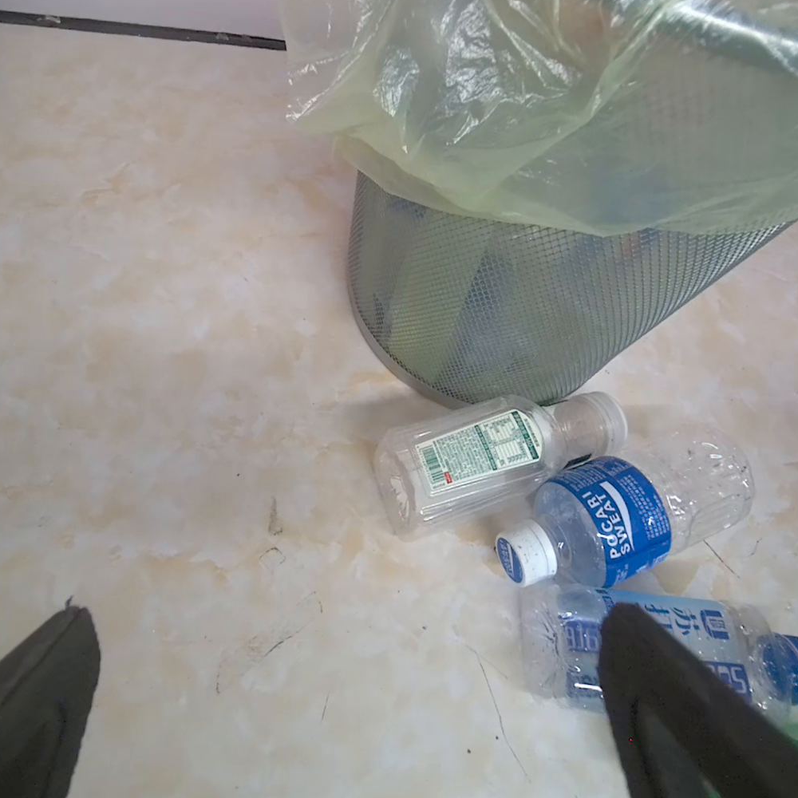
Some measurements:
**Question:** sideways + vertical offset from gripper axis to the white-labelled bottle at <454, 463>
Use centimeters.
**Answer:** 7 centimeters to the right, 11 centimeters down

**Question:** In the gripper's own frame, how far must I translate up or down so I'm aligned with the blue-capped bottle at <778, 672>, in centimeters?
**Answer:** 18 centimeters down

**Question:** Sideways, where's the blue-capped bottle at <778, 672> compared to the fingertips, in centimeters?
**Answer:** 23 centimeters to the right

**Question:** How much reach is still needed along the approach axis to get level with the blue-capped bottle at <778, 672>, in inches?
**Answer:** About 4 inches

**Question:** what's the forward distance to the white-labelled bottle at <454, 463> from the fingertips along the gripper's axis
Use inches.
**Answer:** About 7 inches

